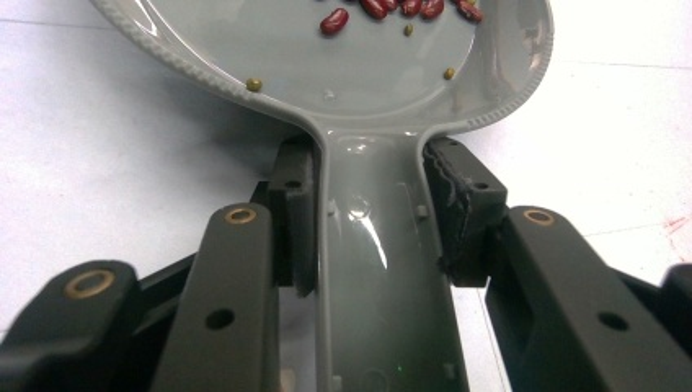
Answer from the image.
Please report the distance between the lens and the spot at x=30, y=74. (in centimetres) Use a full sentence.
The distance from the camera to the spot at x=30, y=74 is 10.1 centimeters.
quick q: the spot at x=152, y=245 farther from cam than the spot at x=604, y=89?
Nope
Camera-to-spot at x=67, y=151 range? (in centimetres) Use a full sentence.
The camera is separated from the spot at x=67, y=151 by 9.8 centimeters.
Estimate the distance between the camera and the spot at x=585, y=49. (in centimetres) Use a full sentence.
Measured from the camera, the spot at x=585, y=49 is 19.1 centimeters away.
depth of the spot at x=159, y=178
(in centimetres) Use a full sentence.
In this image, the depth of the spot at x=159, y=178 is roughly 10.3 centimeters.
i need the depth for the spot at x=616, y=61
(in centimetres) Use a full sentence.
Along the camera's viewing axis, the spot at x=616, y=61 is 19.6 centimeters out.
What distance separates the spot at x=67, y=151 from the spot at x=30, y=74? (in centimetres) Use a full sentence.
Measured point to point, the spot at x=67, y=151 and the spot at x=30, y=74 are 2.7 centimeters apart.
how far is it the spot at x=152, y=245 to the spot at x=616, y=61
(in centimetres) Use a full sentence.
The 3D distance between the spot at x=152, y=245 and the spot at x=616, y=61 comes to 24.4 centimeters.
